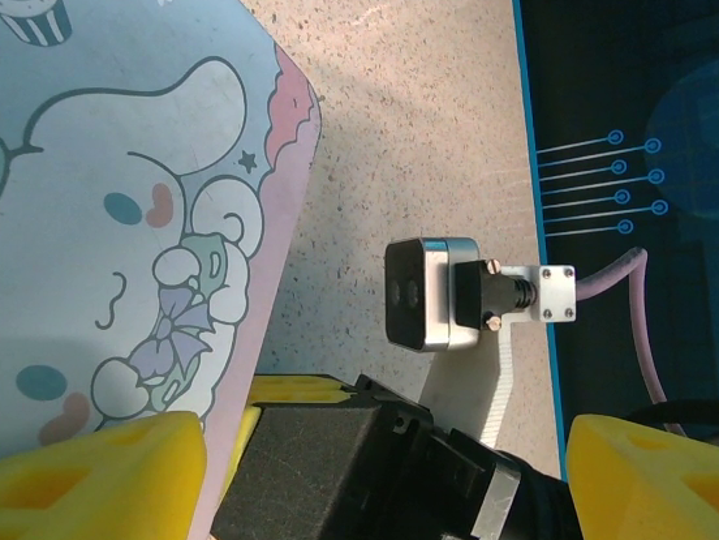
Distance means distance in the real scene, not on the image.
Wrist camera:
[INFO] point (369, 99) ↔ point (382, 354) distance: 6.2 in
[INFO] camera distance point (369, 99) minus point (405, 268): 5.3 in
[INFO] point (193, 474) to point (375, 399) straight line: 3.1 in
[INFO] further back: point (193, 474) or point (375, 399): point (375, 399)
[INFO] Euclidean distance point (184, 488) to point (106, 85): 3.0 in
[INFO] point (106, 85) depth from viewpoint: 3.9 in
